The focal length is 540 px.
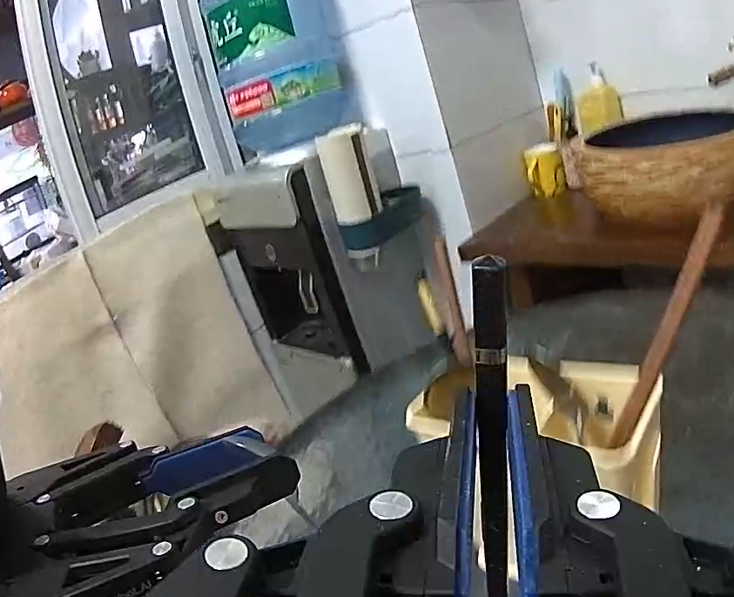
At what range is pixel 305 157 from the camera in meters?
1.002

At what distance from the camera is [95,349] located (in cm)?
105.5

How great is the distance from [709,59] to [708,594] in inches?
47.74

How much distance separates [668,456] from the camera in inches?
15.36

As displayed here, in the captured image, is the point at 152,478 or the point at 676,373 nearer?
the point at 152,478

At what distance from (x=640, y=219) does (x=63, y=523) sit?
2.896 feet

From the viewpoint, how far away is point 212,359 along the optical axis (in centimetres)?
125.5

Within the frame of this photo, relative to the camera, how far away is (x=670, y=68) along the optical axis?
3.188 feet

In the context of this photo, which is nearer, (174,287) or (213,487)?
(213,487)

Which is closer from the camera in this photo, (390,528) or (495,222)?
(390,528)

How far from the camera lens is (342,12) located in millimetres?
1052

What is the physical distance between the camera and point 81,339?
103.4cm

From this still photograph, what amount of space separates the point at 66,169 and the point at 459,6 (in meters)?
0.918

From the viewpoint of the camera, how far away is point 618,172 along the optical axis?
2.538ft

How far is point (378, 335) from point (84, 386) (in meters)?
0.667

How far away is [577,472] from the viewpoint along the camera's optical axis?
3.42 inches

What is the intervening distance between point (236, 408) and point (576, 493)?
1.297 m

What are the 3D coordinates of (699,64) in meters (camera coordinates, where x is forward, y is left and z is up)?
(0.917, -0.702, 0.513)

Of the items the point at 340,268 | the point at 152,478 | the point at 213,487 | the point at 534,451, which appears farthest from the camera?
the point at 340,268

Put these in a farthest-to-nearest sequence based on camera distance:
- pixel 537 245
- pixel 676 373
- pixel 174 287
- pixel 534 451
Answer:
pixel 174 287, pixel 537 245, pixel 676 373, pixel 534 451

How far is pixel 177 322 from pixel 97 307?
20.0cm

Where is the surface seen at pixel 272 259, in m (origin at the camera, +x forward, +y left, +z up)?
(1.145, 0.204, 0.081)

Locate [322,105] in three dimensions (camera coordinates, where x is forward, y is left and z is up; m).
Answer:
(1.051, 0.102, 0.391)
